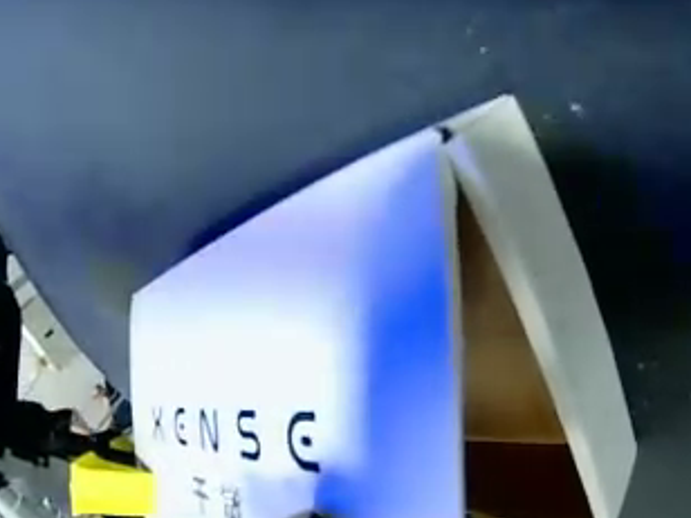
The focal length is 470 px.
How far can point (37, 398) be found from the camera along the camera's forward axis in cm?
233.0

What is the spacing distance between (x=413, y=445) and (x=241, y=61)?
0.463ft

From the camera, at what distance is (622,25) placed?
87mm

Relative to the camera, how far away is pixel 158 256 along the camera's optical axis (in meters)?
0.285

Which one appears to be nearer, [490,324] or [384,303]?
[384,303]

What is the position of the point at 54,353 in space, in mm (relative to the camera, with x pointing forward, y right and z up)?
(2323, -1703, -474)

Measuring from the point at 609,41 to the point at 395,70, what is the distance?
0.199 ft

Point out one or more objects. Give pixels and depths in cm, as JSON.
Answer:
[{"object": "lid", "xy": [308, 368], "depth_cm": 12.1}]

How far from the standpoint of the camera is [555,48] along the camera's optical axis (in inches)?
3.95

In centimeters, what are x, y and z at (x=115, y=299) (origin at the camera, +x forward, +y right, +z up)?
(38.9, -20.9, -3.0)

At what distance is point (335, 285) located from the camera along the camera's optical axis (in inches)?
4.62

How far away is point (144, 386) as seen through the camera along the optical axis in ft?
0.704

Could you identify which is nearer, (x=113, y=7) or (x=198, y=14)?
(x=198, y=14)

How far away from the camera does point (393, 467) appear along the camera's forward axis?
95 mm

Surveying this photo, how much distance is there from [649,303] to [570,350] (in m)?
0.036

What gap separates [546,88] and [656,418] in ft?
0.400

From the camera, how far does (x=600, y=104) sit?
10.1 centimetres

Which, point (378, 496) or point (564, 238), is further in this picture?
point (564, 238)
